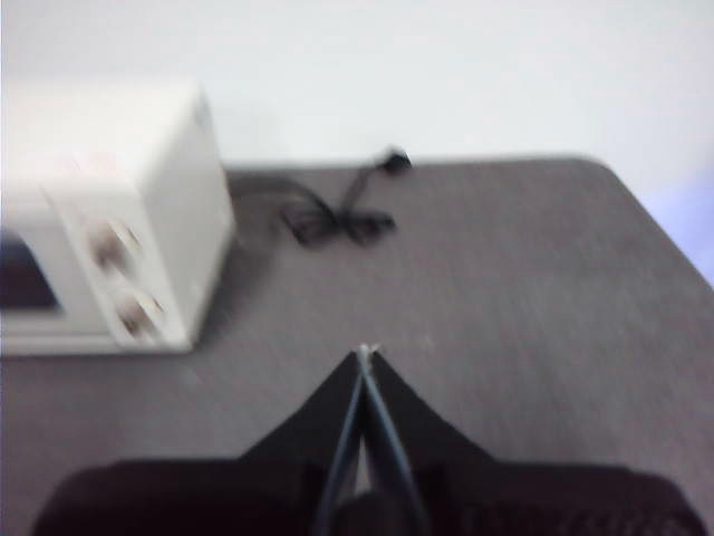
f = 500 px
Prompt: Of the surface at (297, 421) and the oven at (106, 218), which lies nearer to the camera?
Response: surface at (297, 421)

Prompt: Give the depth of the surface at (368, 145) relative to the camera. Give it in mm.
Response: 769

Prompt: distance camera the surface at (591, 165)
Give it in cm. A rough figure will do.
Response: 78

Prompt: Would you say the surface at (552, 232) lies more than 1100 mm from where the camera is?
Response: No

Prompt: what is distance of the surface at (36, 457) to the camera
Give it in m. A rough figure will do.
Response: 0.40

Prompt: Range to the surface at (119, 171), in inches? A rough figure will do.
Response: 14

